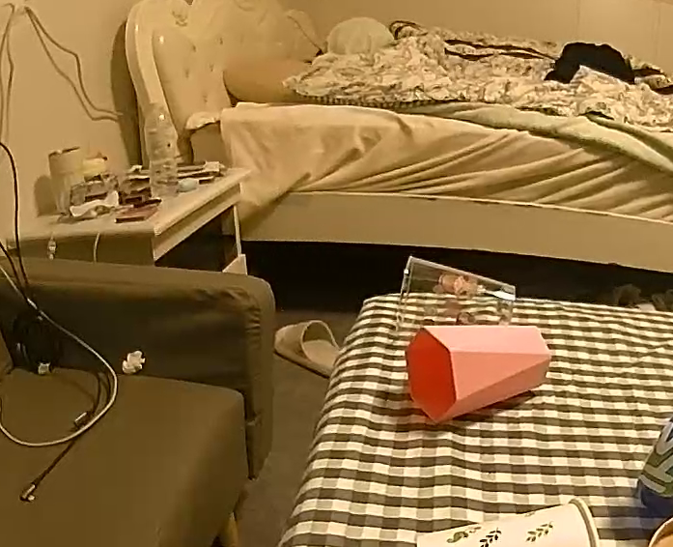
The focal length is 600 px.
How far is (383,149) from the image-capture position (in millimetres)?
1508

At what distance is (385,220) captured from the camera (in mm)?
1538

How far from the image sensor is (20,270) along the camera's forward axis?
0.95 m

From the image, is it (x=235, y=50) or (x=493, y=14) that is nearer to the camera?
(x=235, y=50)

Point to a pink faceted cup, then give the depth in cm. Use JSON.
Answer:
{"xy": [479, 369], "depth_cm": 39.7}

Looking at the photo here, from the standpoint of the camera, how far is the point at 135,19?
1.45m

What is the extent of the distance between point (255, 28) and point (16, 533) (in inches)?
77.68

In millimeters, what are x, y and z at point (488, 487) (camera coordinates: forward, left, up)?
(347, -95, -133)

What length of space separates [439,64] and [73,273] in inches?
51.96

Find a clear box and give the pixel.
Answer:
(460, 290)

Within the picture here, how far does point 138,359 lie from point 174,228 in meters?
0.36

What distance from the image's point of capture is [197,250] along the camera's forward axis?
1470 millimetres

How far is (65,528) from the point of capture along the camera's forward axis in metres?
0.60

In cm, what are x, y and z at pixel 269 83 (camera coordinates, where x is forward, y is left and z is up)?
(175.7, 21.2, 58.7)

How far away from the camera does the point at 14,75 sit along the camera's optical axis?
1.13 metres

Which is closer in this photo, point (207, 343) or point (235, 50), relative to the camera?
point (207, 343)

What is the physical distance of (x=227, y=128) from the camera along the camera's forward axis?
5.223ft

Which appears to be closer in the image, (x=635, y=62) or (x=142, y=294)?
(x=142, y=294)

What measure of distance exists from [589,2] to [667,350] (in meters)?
2.58
